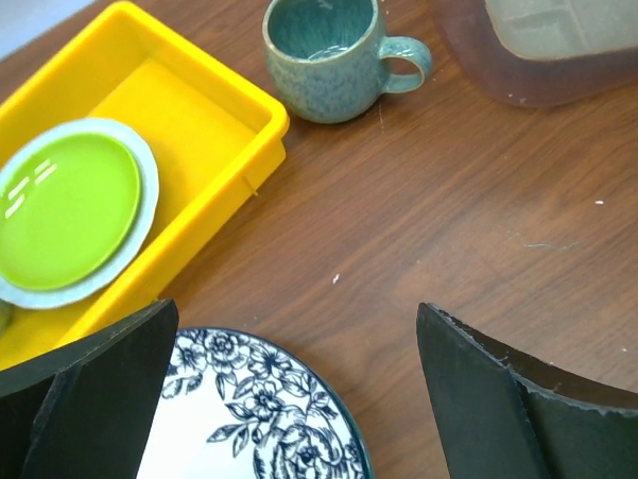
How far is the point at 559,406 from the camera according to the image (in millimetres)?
63

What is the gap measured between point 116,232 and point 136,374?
26.2cm

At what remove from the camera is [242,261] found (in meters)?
0.356

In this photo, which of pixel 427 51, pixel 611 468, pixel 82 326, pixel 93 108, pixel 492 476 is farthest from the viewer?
pixel 93 108

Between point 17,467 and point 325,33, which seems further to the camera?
point 325,33

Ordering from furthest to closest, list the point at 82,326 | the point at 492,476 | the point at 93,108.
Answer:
1. the point at 93,108
2. the point at 82,326
3. the point at 492,476

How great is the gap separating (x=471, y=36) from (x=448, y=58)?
0.027 meters

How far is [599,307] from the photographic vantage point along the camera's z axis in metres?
0.294

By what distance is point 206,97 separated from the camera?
421 mm

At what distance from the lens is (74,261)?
342mm

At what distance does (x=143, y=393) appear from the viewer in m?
0.118

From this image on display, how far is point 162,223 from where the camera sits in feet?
1.242

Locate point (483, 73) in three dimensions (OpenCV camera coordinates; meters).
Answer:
(0.145, -0.146, 0.365)

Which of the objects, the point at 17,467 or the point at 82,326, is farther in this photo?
the point at 82,326

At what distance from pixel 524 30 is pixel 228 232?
1.041ft

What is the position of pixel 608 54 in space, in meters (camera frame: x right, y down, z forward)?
(0.228, -0.145, 0.324)

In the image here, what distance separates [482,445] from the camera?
0.092 m

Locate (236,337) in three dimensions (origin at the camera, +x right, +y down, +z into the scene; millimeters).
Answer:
(-56, 66, 278)

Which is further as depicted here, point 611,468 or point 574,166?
point 574,166

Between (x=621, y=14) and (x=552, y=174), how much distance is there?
16.0cm

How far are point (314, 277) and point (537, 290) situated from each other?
0.170 metres

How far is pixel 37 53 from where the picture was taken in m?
0.500

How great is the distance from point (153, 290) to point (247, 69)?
0.799ft
